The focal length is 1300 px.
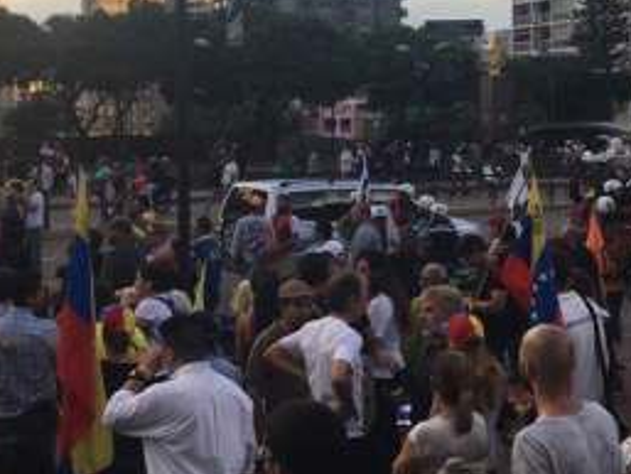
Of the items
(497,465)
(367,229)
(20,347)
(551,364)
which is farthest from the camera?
(367,229)

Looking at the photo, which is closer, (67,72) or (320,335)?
(320,335)

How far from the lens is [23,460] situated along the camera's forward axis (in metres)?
3.56

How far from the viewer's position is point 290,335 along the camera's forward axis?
732 cm

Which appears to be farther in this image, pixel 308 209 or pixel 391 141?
pixel 391 141

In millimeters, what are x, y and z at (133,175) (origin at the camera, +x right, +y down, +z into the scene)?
(-4674, -1577, 33072)

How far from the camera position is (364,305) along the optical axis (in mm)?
7791

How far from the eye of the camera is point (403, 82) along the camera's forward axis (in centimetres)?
5542

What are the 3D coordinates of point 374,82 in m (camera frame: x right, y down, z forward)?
(2.48, -6.59, 55.29)

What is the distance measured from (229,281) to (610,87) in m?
51.9

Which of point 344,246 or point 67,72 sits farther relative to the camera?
point 67,72

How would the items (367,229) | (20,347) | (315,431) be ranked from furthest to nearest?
1. (367,229)
2. (20,347)
3. (315,431)

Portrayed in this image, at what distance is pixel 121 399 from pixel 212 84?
47.2 metres

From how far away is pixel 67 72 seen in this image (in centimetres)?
5412

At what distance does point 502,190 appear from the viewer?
41.3 m

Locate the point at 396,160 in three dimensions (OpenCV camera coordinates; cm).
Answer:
(282, -269, 4585)

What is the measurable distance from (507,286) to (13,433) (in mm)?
4962

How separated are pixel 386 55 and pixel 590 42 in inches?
795

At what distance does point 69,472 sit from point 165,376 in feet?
4.37

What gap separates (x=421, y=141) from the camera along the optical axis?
4904cm

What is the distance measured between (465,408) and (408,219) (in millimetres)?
14208

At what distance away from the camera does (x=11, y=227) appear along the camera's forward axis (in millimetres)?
14625

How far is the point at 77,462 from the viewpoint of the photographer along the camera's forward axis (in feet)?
21.3
